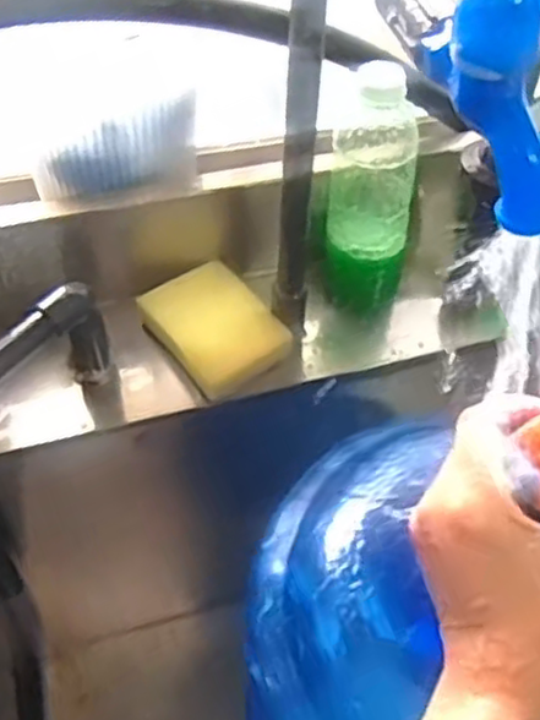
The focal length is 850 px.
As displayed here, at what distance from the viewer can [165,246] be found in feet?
2.230

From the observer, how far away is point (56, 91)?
743mm

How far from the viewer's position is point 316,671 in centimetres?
43.2

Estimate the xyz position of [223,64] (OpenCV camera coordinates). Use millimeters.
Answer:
(-42, -268, 747)

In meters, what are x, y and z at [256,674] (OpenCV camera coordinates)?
(-0.006, 0.155, 0.456)

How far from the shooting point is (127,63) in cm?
74.4

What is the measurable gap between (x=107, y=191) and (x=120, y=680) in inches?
18.79

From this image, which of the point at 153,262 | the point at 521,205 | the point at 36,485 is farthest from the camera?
the point at 36,485

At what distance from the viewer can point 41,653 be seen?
867 mm

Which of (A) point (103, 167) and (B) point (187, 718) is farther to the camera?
(B) point (187, 718)

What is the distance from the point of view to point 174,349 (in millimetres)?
654

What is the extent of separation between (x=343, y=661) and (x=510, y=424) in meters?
0.145

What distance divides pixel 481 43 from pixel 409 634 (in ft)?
0.933

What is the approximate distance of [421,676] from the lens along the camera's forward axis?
42.2 cm

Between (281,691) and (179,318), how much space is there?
29.4 cm

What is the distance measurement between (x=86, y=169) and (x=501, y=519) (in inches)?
15.84

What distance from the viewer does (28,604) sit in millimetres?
845

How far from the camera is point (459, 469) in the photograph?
1.202 feet

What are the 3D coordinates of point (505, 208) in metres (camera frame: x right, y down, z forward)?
(0.083, -0.053, 0.292)

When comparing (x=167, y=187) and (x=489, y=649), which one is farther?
(x=167, y=187)

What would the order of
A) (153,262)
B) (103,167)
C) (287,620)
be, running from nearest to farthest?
(287,620), (103,167), (153,262)

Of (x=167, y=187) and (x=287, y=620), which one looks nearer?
(x=287, y=620)

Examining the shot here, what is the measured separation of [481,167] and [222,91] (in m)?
0.281
